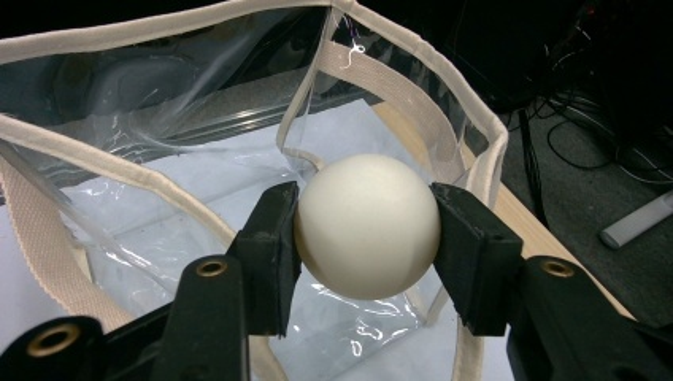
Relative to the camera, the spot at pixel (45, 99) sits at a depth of 16.9 cm.
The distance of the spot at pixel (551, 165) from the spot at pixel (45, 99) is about 151.7 cm.
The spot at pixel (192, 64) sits 22.3 cm from the camera.
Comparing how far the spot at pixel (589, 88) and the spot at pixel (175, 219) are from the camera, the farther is the spot at pixel (589, 88).
